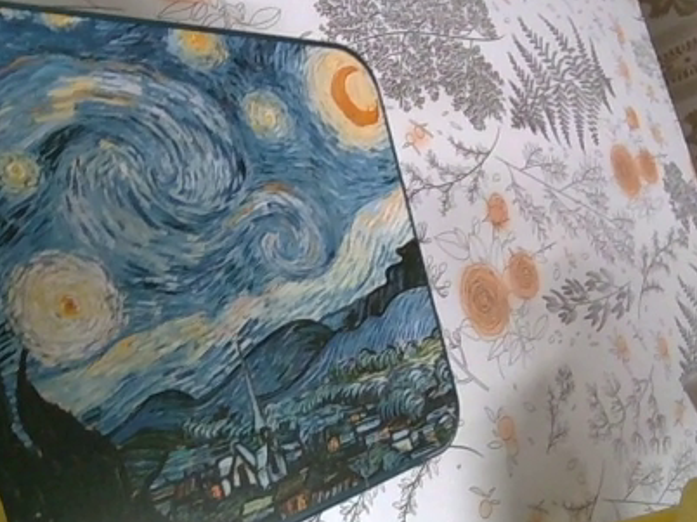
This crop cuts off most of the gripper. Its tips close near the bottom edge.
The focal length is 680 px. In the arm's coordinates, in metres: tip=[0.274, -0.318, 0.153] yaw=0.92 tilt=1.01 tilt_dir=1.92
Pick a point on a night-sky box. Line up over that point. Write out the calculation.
Night-sky box: pixel (115, 281)
Spot straight below the gripper: (144, 511)
Gap right in the picture ~ -0.012 m
Gap up in the picture ~ 0.047 m
Picture right, in the arm's axes = (cos(yaw), sin(yaw)) = (cos(0.92), sin(0.92)) = (0.606, 0.796)
Picture up, in the arm's axes = (-sin(yaw), cos(yaw)) = (-0.796, 0.606)
Move = gap right * picture right + gap up * picture up = -0.012 * (0.606, 0.796) + 0.047 * (-0.796, 0.606) = (-0.045, 0.019) m
New position = tip + move = (0.274, -0.318) + (-0.045, 0.019) = (0.229, -0.299) m
Distance to move = sqrt((-0.045)**2 + 0.019**2) = 0.049 m
Lined up already (within 0.02 m)? 0.049 >= 0.02, so no
